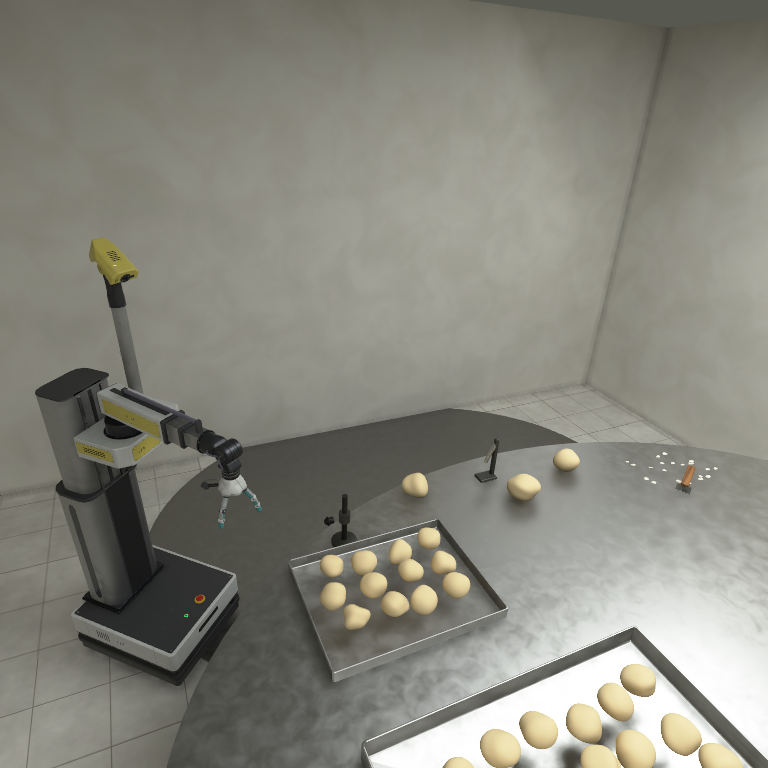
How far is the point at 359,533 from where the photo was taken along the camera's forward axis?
7.214ft

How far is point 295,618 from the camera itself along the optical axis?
1.827 m

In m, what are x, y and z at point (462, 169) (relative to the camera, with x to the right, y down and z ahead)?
(0.553, -1.512, 3.936)

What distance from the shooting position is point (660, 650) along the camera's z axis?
1703mm

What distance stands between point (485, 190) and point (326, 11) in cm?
157.2

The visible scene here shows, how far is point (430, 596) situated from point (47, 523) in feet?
8.856

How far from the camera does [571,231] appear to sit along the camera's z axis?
15.025 ft

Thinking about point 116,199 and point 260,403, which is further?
point 260,403

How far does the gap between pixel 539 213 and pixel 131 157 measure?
2.913 meters

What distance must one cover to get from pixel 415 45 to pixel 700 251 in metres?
2.532

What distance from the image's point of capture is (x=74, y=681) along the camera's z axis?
249.2cm

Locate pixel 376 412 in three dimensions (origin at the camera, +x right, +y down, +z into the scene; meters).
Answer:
(-0.061, 0.232, 4.554)

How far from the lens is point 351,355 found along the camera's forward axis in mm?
4220

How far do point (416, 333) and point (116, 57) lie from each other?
2.565 metres

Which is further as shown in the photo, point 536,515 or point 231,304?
point 231,304

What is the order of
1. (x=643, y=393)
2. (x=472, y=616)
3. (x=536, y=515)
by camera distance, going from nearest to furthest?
(x=472, y=616) < (x=536, y=515) < (x=643, y=393)

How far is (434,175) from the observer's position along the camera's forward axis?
152.27 inches

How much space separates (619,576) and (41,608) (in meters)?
2.749

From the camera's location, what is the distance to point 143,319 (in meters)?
3.478

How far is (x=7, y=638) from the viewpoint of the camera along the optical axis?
2.668 meters

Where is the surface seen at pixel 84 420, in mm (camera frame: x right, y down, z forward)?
(-1142, 139, 2129)

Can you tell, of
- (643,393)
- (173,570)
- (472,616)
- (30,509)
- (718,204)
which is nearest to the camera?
(472,616)

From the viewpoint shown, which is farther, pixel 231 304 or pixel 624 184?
pixel 624 184
